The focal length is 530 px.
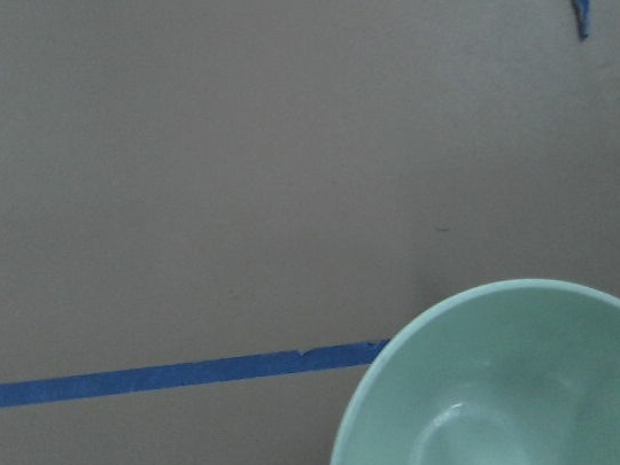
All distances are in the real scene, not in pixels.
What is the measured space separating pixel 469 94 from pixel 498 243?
7.8cm

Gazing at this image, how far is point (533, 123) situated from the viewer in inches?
10.64

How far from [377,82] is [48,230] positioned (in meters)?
0.175

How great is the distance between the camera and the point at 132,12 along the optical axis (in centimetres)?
27.5

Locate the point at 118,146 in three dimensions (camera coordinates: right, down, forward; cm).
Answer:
(-9.3, -4.2, 25.7)

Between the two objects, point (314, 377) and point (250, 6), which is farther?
point (250, 6)

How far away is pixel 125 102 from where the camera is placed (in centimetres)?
26.3

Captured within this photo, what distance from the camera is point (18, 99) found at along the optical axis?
10.27 inches

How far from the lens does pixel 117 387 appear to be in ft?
0.759

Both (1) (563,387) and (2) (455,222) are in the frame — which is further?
(2) (455,222)

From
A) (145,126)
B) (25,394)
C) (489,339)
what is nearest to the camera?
(489,339)

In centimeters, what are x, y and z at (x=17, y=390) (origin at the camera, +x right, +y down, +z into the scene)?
(-12.7, 6.9, 22.9)

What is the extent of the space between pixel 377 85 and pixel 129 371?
181 millimetres

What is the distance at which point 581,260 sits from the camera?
25.5cm

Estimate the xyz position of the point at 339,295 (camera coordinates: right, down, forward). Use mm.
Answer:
(13, 29, 245)

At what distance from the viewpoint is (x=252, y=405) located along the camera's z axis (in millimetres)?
232

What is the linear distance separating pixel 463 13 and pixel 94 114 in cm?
19.8

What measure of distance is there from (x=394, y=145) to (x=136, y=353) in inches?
6.13

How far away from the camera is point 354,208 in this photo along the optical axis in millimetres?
256

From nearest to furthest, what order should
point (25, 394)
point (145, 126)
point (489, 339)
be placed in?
point (489, 339), point (25, 394), point (145, 126)

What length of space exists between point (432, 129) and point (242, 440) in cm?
17.1

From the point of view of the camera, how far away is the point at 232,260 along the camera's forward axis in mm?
247
